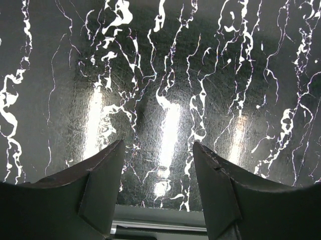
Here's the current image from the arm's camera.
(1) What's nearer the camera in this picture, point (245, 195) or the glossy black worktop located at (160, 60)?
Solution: Point (245, 195).
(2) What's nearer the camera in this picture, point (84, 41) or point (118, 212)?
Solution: Point (84, 41).
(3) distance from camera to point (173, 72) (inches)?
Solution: Around 11.6 in.
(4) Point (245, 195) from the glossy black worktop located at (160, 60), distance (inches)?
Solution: Around 10.2 in.
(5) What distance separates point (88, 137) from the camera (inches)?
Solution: Around 11.5 in.
